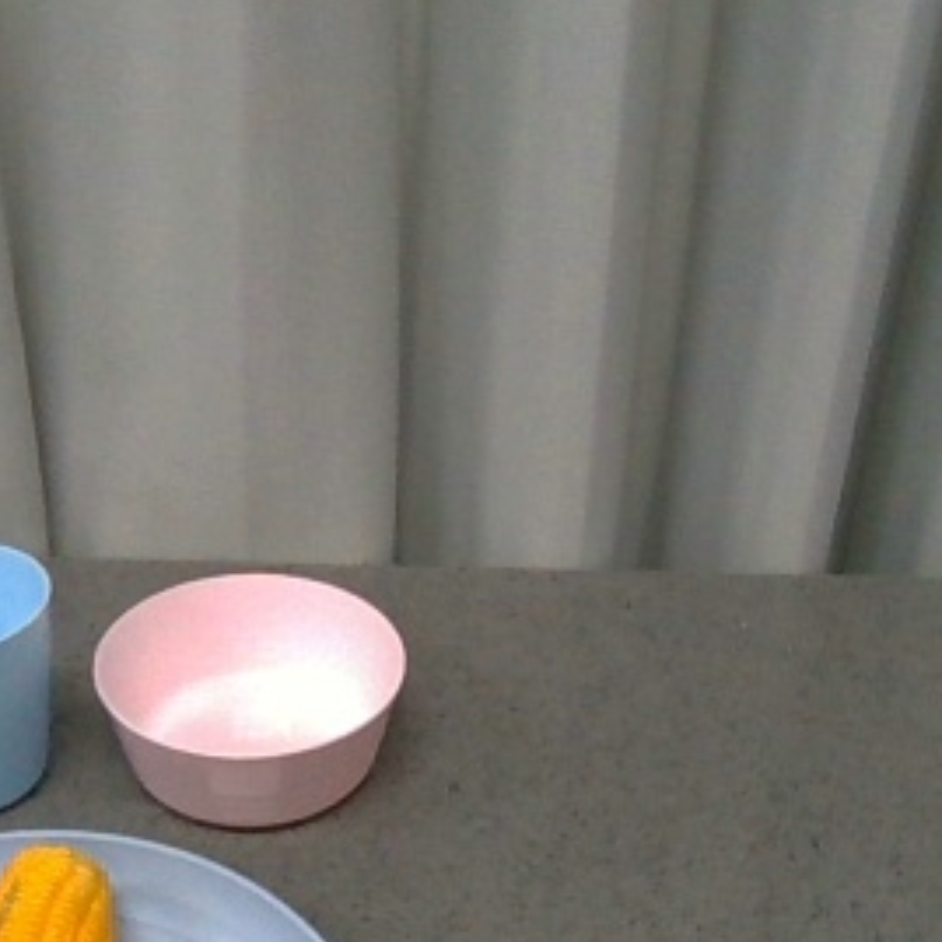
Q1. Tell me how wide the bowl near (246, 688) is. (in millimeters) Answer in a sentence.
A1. For the bowl near (246, 688), the width is 113 mm.

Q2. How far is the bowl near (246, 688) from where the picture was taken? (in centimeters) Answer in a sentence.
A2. From where the picture was taken, the bowl near (246, 688) is about 58.6 cm away.

